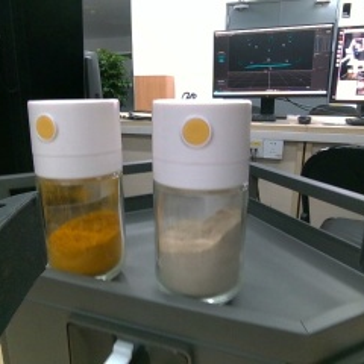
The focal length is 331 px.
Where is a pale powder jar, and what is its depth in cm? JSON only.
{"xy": [200, 199], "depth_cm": 20.4}
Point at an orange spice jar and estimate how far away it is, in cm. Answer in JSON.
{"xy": [78, 188], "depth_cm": 22.7}
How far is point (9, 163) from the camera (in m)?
1.646
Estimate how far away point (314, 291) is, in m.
0.256
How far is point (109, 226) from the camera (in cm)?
24.5
